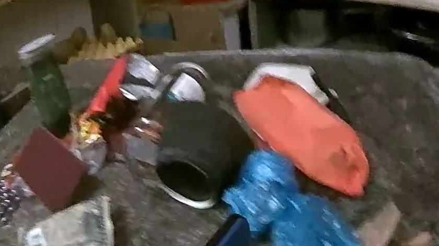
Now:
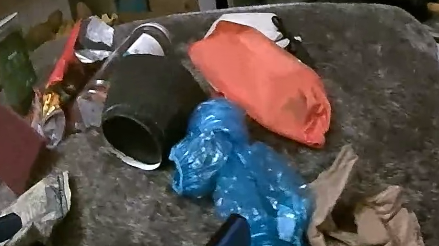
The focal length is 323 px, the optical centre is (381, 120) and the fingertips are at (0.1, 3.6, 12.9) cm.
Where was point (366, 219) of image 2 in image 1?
out of view
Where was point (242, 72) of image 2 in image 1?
[286, 124]
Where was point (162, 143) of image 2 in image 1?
[216, 186]
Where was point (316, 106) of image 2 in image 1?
[355, 160]
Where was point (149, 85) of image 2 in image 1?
[205, 134]
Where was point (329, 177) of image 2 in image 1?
[377, 228]
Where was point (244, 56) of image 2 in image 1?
[287, 109]
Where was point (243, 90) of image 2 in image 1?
[287, 142]
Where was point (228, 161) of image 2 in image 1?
[285, 209]
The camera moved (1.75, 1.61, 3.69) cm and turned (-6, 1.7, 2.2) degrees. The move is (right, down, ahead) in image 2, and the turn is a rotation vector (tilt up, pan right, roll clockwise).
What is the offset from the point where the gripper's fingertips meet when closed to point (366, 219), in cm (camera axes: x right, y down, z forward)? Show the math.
In image 1: out of view, so can't triangulate
Depth ≈ 13.6 cm
Right of the camera ≈ -0.7 cm
Down from the camera ≈ 4.4 cm
From the fingertips = (right, down, depth) − fingertips = (-0.7, 4.4, 13.6) − (0.1, 3.6, 12.9) = (-0.8, 0.8, 0.7) cm
Is that point where the fingertips would close? yes
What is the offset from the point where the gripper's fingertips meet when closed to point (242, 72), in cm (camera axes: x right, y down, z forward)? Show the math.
In image 1: (286, 124)
Lens distortion: too large to triangulate
Depth ≈ 23.4 cm
Right of the camera ≈ -10.9 cm
Down from the camera ≈ -3.7 cm
From the fingertips = (right, down, depth) − fingertips = (-10.9, -3.7, 23.4) − (0.1, 3.6, 12.9) = (-11.0, -7.3, 10.5) cm
Is that point where the fingertips would close? no
